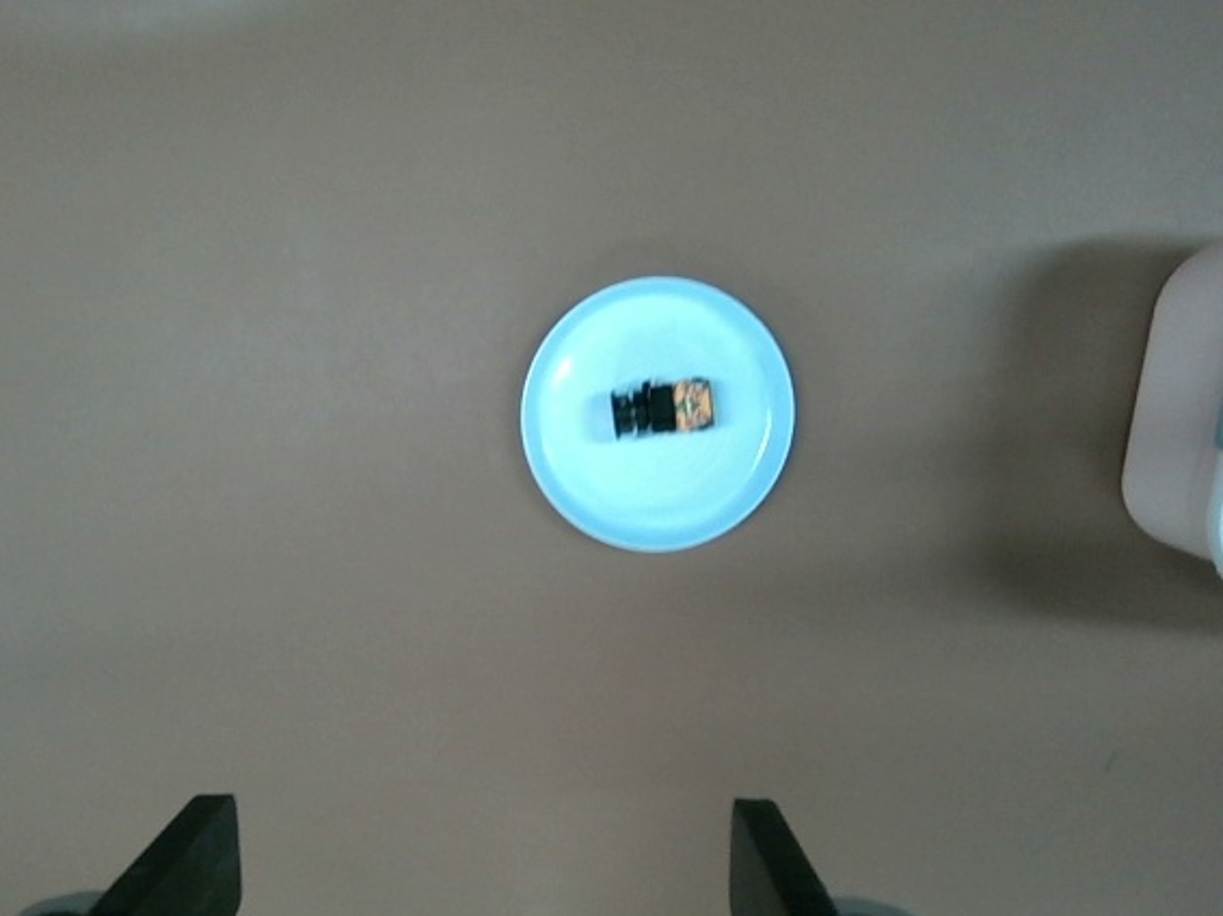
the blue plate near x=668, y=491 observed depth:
59 cm
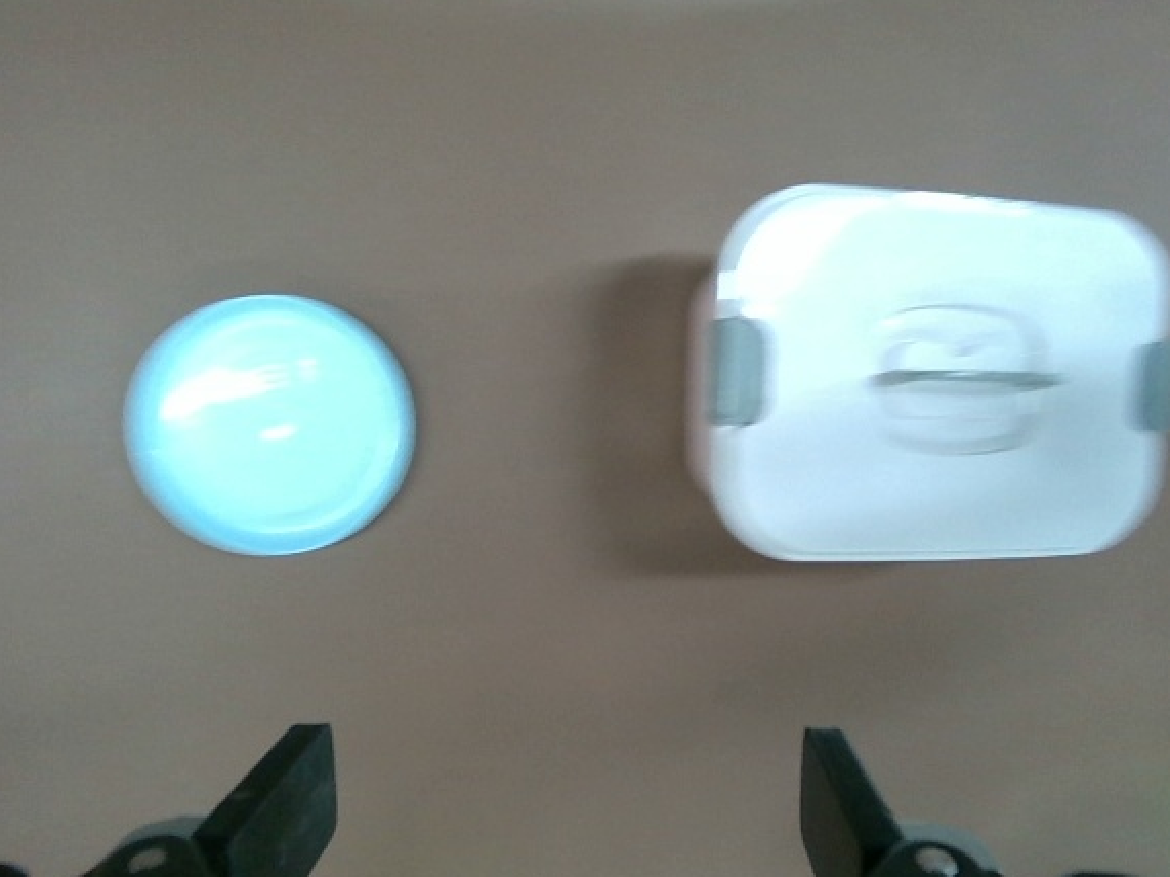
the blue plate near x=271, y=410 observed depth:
57 cm
